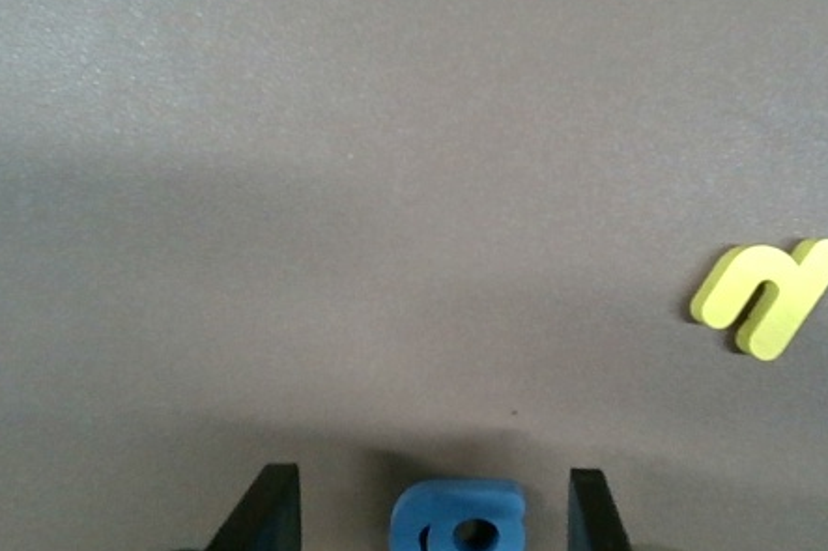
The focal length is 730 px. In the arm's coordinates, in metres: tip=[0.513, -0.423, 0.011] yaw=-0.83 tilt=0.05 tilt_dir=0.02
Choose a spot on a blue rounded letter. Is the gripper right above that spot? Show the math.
Blue rounded letter: pixel (458, 527)
Spot straight below the gripper: (434, 503)
Error right in the image ≈ 0.005 m
Error up in the image ≈ -0.009 m
Image right, in the arm's axes = (cos(yaw), sin(yaw)) = (cos(-0.83), sin(-0.83)) = (0.675, -0.738)
Image up, in the arm's axes = (-sin(yaw), cos(yaw)) = (0.738, 0.675)
Move = error right · image right + error up · image up = 0.005 · (0.675, -0.738) + (-0.009) · (0.738, 0.675) = (-0.003, -0.010) m
Target = tip + move = (0.513, -0.423) + (-0.003, -0.010) = (0.510, -0.433) m
Distance to move = √((-0.003)² + (-0.010)²) = 0.010 m
Lined up (within 0.02 m)? 0.010 < 0.02, so yes
